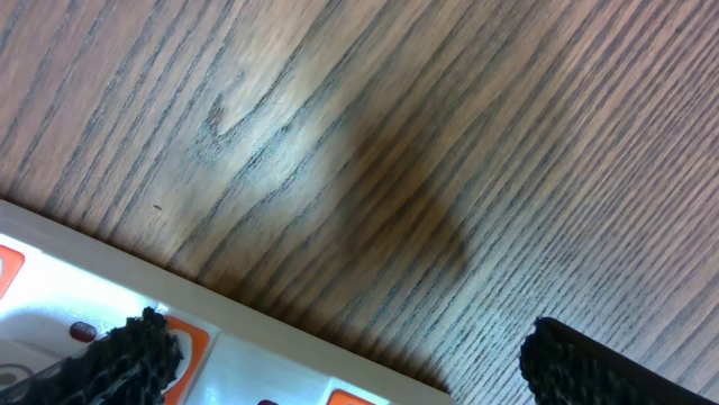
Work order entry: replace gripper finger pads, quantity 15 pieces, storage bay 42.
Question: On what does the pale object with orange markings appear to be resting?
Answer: It appears to be resting on a wood-grain surface.

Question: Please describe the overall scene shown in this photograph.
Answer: The photograph shows a brown wood-grain surface with dark diagonal streaks, a bright reflection and a soft shadow. A white or pale grey object with orange markings occupies the lower left corner. Two dark, rough-textured gripper fingers extend into view from the bottom edge.

Question: I'd like the distance from the camera to the surface at x=616, y=87. In centimetres, please. A rough figure will do.
Answer: about 11 centimetres

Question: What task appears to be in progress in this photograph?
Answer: The gripper appears to be positioned over the surface near a flat object, but the specific task cannot be determined from this image.

Question: How far from the spot at pixel x=67, y=280 is the surface at x=353, y=380 (centimetres)? A rough figure will do.
Answer: about 8 centimetres

Question: Find which of the surface at x=638, y=321 and the spot at pixel x=67, y=280 lies farther from the camera.
Answer: the surface at x=638, y=321

Question: Find the distance between the surface at x=408, y=77 and the camera. In centimetres, please. A rough figure will do.
Answer: about 11 centimetres

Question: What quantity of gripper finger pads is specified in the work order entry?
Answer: 15 pieces

